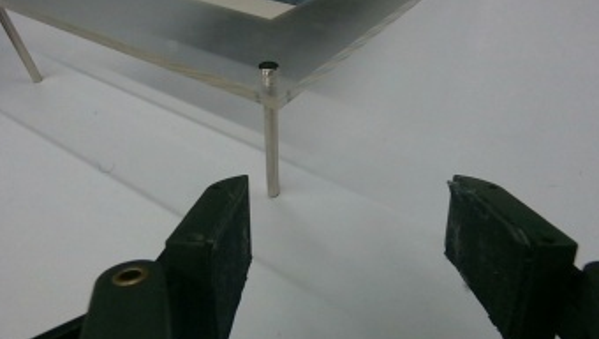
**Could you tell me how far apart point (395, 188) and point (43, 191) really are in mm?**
Around 190 mm.

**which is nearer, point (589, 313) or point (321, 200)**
Point (589, 313), I think.

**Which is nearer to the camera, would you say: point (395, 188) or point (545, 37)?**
The nearer one is point (395, 188).

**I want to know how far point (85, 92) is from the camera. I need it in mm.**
Close to 270 mm.

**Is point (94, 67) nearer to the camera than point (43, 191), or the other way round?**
I'd say point (43, 191).

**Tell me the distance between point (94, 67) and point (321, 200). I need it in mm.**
About 209 mm apart.

